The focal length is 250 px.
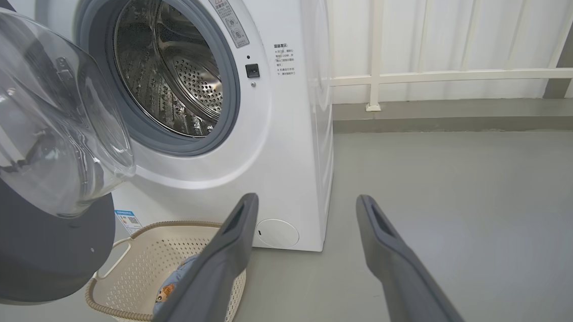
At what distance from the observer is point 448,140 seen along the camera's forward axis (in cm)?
100.8

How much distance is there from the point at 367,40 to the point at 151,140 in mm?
960

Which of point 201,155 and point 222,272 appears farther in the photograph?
point 201,155

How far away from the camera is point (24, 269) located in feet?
0.756

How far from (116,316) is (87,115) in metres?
0.335

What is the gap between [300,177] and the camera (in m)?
0.482

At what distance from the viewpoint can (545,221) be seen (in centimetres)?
58.4

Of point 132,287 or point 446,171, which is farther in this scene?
point 446,171

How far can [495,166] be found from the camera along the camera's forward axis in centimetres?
81.3

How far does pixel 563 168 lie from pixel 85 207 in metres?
1.243

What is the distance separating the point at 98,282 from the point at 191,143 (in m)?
0.326

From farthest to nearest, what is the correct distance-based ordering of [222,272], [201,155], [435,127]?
[435,127]
[201,155]
[222,272]

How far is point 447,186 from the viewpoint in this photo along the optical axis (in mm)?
759

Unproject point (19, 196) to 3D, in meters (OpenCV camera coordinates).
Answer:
(-0.271, 0.036, 0.251)

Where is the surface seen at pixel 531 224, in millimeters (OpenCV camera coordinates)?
(623, 162, 587)

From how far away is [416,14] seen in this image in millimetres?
991

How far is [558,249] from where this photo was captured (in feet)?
1.688

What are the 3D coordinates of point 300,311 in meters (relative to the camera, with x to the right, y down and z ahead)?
(0.028, 0.306, 0.503)

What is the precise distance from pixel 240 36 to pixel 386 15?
2.973ft

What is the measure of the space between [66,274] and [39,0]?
0.460m

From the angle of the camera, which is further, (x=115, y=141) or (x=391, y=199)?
(x=391, y=199)

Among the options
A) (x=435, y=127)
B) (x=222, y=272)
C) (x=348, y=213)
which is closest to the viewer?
(x=222, y=272)

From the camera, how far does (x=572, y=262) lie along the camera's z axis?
480 millimetres
